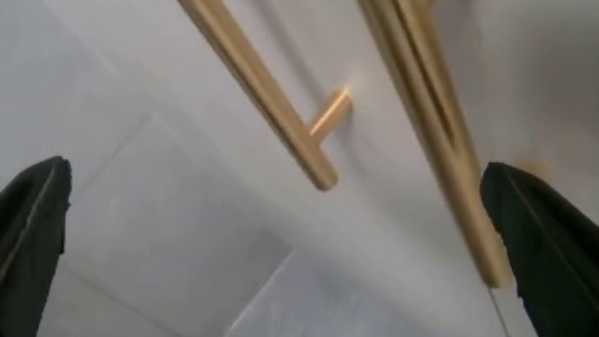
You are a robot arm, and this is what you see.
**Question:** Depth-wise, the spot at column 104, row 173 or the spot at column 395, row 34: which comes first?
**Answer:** The spot at column 395, row 34.

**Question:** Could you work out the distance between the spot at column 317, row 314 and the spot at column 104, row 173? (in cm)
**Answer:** 39.8 cm.

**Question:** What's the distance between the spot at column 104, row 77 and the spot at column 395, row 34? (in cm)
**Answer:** 53.0 cm.

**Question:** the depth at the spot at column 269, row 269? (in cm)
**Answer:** 87.5 cm.

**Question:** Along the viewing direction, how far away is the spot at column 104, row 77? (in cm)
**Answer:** 57.9 cm.

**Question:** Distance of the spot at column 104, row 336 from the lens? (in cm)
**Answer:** 70.8 cm.

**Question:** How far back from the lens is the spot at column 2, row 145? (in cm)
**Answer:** 53.6 cm.

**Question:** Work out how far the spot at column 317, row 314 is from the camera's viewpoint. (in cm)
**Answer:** 84.0 cm.

